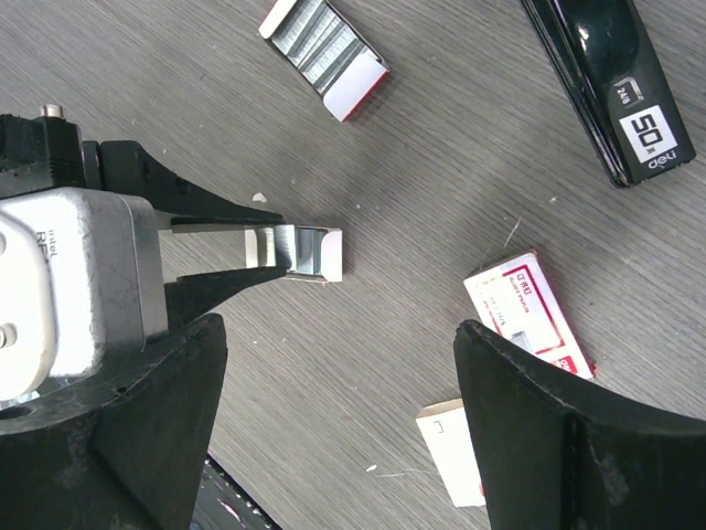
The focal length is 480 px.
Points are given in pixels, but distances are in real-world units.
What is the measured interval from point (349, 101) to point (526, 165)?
9.5 centimetres

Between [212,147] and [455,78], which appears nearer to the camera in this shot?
[455,78]

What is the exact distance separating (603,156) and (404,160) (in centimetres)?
9.6

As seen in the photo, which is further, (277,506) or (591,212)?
(277,506)

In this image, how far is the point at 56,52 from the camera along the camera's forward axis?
35.2 cm

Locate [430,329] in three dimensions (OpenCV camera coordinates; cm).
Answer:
(4.4, 3.6, 26.8)

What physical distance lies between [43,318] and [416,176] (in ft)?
0.641

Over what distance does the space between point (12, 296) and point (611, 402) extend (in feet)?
0.392

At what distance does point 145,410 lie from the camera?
0.090 m

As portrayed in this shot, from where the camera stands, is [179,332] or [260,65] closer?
[179,332]

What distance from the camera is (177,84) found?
31.1 cm

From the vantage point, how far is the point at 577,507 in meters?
0.071

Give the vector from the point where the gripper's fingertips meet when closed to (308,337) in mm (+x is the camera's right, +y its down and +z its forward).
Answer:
(-24, 26, 153)

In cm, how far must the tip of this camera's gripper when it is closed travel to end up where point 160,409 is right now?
6.4

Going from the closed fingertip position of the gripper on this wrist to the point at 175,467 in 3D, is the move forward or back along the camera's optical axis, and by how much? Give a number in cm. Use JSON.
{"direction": "back", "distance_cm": 4.4}

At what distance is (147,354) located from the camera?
0.349 feet

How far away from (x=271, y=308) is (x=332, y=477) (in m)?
0.119

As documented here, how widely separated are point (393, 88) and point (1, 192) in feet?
0.637

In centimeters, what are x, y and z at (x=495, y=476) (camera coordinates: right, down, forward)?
(3.3, 4.9, 10.9)

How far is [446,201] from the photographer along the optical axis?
252mm

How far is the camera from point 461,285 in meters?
0.256

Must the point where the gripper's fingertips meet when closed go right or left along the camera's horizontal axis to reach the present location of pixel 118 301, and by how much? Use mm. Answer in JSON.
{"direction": "left", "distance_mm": 48}

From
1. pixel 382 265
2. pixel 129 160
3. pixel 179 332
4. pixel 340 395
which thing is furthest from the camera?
pixel 340 395

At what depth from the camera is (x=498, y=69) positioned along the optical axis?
0.231m

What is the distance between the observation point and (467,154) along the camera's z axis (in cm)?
24.4

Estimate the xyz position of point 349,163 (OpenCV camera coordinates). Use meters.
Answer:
(-0.002, -0.057, 0.271)

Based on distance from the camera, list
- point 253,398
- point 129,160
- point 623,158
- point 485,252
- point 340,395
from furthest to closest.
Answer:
point 253,398, point 340,395, point 485,252, point 623,158, point 129,160
